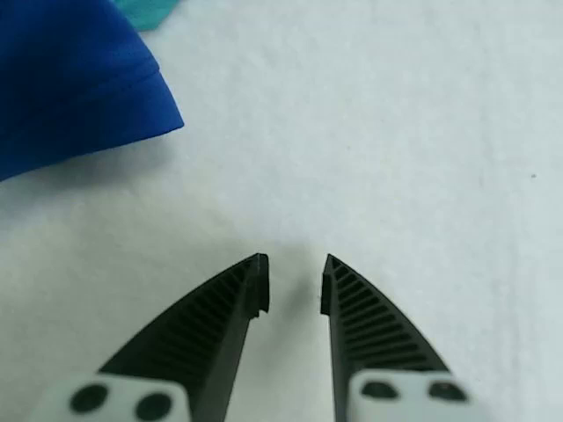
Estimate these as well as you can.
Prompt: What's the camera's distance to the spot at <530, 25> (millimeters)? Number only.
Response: 157

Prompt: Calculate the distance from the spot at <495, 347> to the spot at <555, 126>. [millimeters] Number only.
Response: 89

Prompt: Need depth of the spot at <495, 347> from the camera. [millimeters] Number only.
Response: 154

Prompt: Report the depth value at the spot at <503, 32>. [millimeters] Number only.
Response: 157

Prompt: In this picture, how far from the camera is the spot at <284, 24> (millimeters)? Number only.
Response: 160

